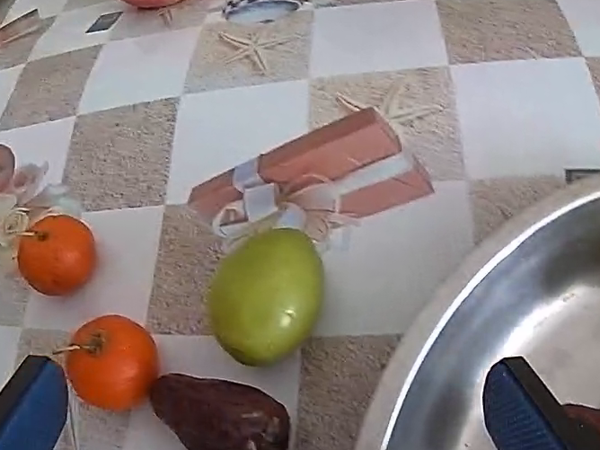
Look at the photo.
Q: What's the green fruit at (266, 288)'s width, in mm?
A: 43
